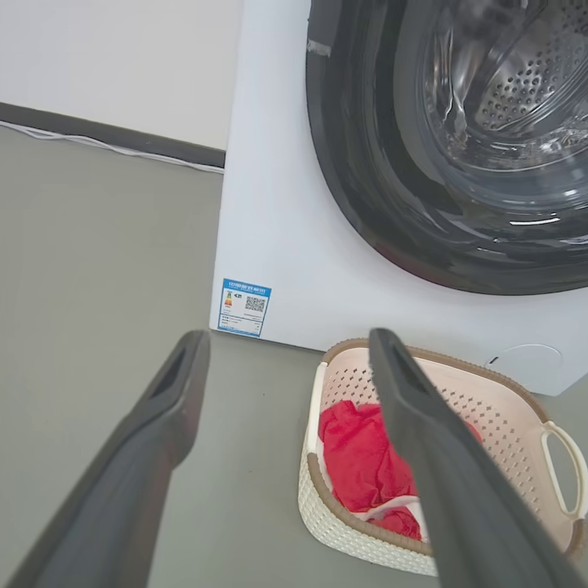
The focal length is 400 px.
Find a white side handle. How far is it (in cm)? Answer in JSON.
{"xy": [552, 429], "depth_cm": 47.0}
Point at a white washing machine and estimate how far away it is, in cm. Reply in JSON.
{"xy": [509, 158], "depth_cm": 43.5}
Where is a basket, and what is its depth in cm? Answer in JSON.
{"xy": [483, 394], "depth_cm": 53.5}
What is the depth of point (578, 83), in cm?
38.3
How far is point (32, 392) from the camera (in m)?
0.530
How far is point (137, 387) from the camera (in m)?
0.564
